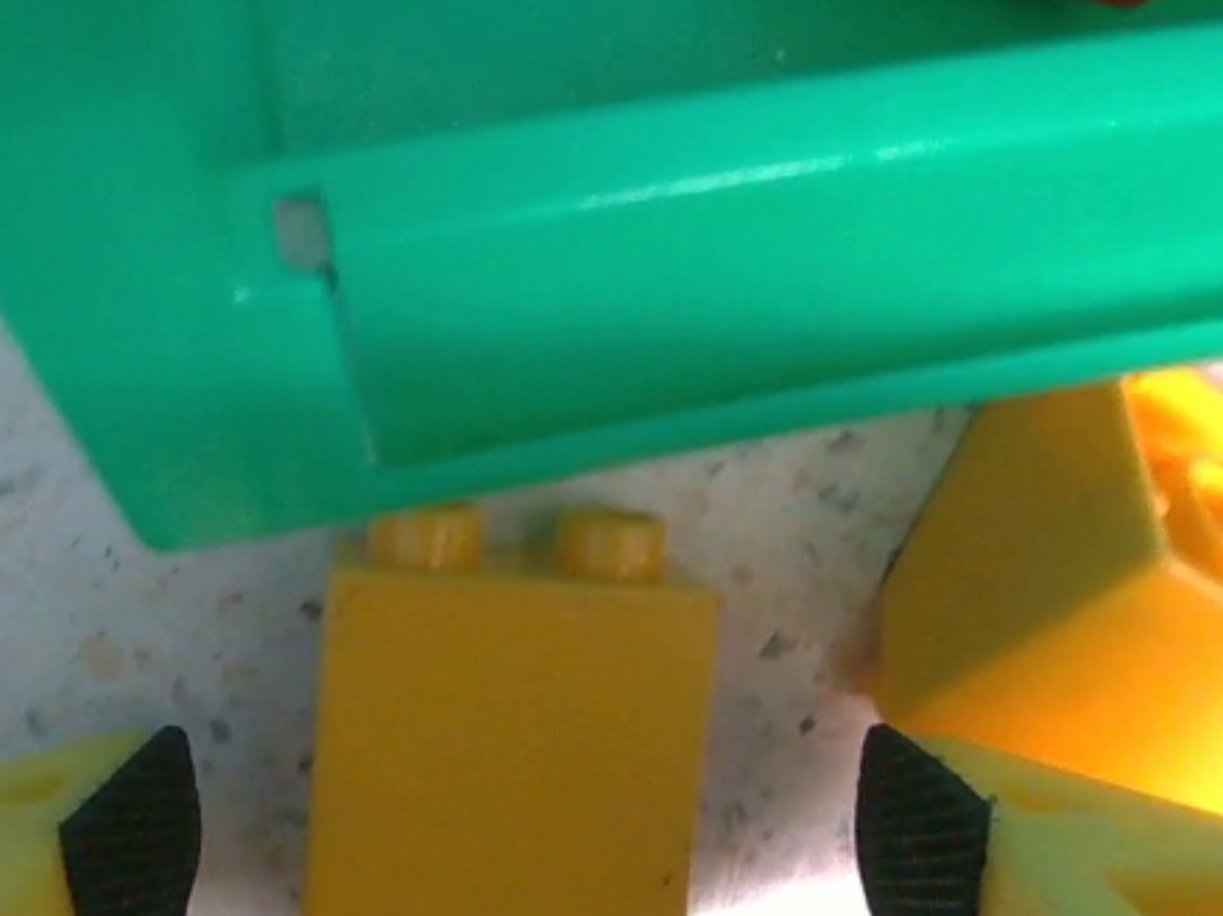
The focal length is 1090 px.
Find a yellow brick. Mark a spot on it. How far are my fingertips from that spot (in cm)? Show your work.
Where the fingertips would meet: pixel (528, 791), depth ≈ 9.3 cm
Yellow brick: pixel (509, 797), depth ≈ 8.6 cm
Forward = object depth − fingertip depth = 8.6 − 9.3 = -0.7 cm
Right of the fingertips ≈ -0.2 cm
Down from the fingertips ≈ -0.2 cm
Distance = √(forward² + right² + down²) = √((-0.7)² + (-0.2)² + (-0.2)²) = 0.8 cm
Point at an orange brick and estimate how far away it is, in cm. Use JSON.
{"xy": [1143, 618], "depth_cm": 7.9}
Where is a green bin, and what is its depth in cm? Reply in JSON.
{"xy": [462, 342], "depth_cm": 6.0}
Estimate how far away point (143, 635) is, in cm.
9.7
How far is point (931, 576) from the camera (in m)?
0.10
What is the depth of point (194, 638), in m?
0.10
